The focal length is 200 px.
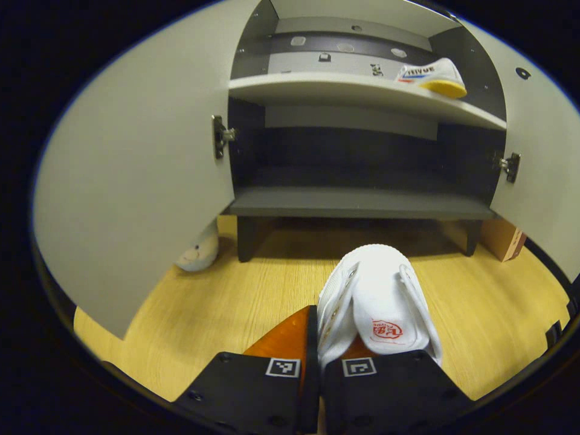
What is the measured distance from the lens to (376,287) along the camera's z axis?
0.14 meters

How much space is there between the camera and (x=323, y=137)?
483 millimetres

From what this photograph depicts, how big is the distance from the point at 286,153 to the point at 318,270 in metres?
0.38

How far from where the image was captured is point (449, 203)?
269 millimetres

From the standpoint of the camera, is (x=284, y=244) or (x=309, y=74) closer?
(x=309, y=74)

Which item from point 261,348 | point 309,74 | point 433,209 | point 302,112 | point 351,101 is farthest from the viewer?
point 302,112

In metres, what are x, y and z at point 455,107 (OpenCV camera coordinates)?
(0.249, -0.205, 0.170)

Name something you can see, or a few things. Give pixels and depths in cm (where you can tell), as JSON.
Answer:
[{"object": "cardboard box", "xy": [505, 238]}, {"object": "white shoe", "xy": [377, 302], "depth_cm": 12.1}, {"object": "white plush toy", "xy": [199, 252], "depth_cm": 29.3}, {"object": "open shoe cabinet", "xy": [357, 202], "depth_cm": 29.3}, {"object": "wooden floor", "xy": [217, 314], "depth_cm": 24.1}]

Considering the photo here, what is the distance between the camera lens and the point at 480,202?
262 millimetres

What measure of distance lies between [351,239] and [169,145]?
37.8 centimetres

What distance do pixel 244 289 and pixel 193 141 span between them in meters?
0.25

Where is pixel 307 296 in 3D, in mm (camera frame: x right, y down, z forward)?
(23, 137, 271)

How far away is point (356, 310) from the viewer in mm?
115

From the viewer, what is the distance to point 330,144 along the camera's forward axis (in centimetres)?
49.4

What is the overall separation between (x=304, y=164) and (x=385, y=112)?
0.941 ft

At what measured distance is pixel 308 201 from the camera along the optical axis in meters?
0.30

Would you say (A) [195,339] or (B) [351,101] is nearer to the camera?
(A) [195,339]

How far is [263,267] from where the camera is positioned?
33.4 cm
